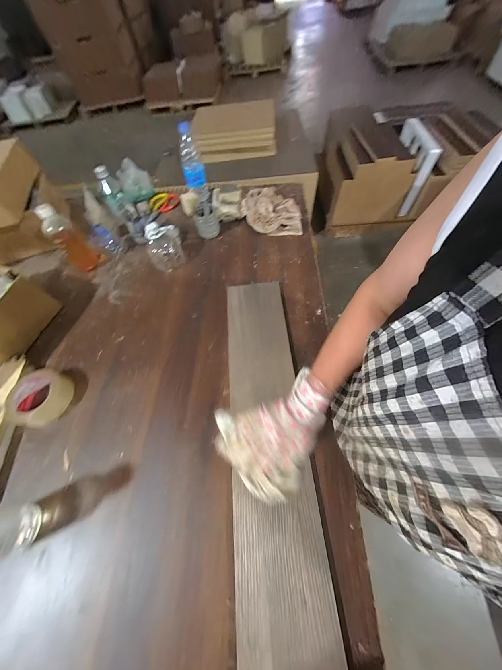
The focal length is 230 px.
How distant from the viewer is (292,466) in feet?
1.214

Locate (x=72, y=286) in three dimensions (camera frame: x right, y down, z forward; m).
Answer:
(-0.517, -0.139, 0.650)

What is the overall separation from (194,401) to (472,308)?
17.65 inches

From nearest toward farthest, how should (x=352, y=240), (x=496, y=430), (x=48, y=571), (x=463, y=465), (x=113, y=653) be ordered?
(x=496, y=430), (x=463, y=465), (x=113, y=653), (x=48, y=571), (x=352, y=240)

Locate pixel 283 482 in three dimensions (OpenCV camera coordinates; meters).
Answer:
(0.052, 0.236, 0.362)

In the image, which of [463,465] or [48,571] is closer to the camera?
[463,465]

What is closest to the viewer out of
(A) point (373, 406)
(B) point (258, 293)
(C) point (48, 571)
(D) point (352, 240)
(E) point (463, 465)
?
(E) point (463, 465)

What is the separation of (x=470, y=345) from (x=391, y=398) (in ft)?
0.279

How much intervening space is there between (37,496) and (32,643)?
0.182m

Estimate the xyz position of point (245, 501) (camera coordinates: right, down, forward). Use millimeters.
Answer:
(-10, 272, 369)

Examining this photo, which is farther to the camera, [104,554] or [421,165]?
[421,165]

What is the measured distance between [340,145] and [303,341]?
168.0 cm

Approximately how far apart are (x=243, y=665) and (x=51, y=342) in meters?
0.712

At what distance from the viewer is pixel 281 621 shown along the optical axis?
29.8cm

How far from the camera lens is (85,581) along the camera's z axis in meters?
0.334

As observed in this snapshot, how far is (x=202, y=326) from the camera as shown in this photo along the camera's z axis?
0.558 meters

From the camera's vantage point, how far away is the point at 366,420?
27.3 cm

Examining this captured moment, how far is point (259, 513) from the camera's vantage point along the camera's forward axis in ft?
1.183

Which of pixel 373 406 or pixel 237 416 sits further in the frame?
pixel 237 416

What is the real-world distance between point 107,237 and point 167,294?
0.944 feet

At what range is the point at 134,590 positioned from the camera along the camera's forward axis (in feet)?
1.077

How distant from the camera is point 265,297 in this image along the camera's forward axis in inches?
22.95

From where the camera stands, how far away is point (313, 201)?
1.507m
